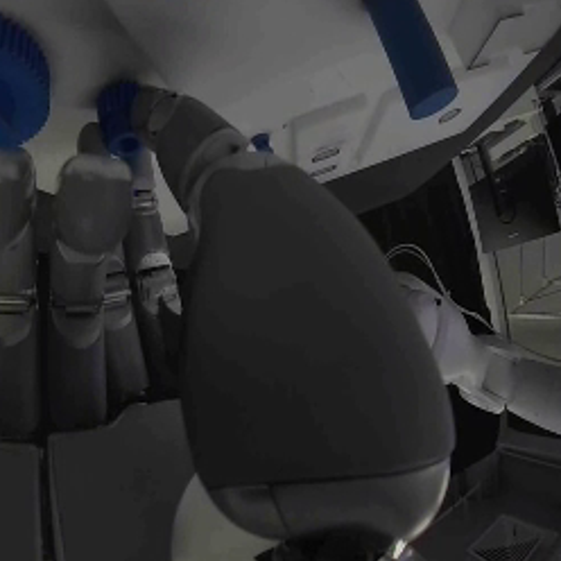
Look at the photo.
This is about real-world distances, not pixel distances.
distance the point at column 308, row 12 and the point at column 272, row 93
7 centimetres
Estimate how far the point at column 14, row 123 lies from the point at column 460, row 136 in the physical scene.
46 centimetres
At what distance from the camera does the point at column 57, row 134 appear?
11 centimetres
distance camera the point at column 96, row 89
9 centimetres
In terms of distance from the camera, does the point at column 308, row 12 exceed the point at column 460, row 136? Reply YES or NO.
NO
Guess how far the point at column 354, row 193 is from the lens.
47 centimetres
